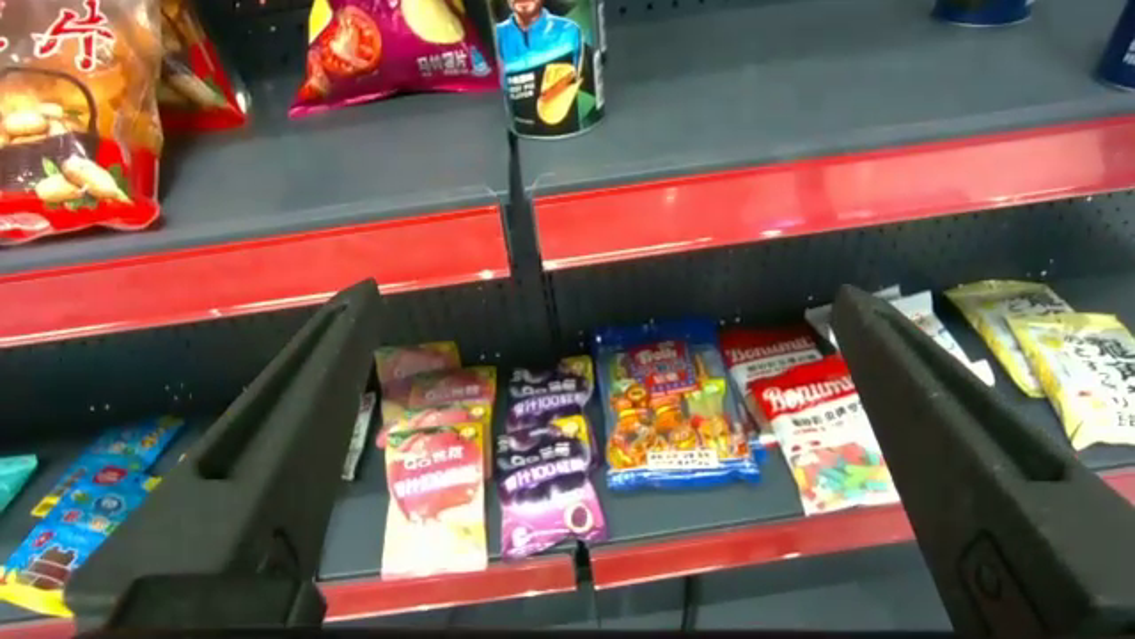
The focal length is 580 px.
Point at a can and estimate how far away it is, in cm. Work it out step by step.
Location: (545, 29)
Endpoints: (500, 69), (602, 69)
Apparent size = 602 − 500 = 102 px
Physical size ≈ 6.4 cm
Depth = focal length × physical size ÷ apparent size = 580 × 6.4 ÷ 102 = 36.4 cm
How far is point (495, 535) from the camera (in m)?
0.61
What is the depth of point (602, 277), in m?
0.74
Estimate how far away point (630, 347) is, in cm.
74.1
